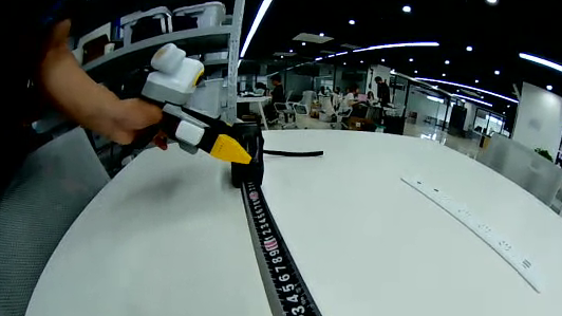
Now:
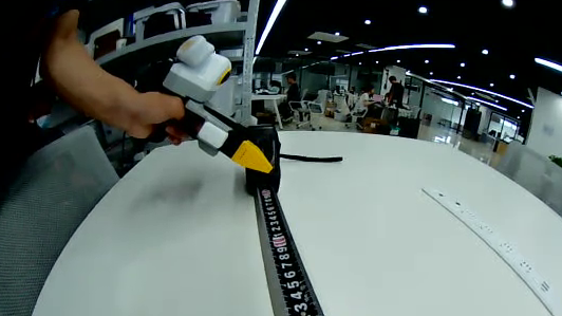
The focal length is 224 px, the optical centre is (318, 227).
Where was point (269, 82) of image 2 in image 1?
[255, 85]
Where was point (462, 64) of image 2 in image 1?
[446, 62]
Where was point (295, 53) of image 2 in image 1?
[280, 55]
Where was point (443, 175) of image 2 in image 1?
[427, 169]
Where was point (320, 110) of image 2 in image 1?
[305, 111]
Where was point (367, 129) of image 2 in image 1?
[352, 128]
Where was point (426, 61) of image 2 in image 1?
[410, 60]
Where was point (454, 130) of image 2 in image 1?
[440, 127]
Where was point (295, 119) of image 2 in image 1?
[280, 121]
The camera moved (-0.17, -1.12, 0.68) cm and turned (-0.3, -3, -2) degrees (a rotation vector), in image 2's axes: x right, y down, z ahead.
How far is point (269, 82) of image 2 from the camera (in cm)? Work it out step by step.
In image 1: (255, 85)
Lens distortion: too large to triangulate
Estimated depth ≈ 469.0 cm
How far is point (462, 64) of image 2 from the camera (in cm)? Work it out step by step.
In image 1: (446, 62)
Lens distortion: too large to triangulate
Estimated depth ≈ 374.5 cm
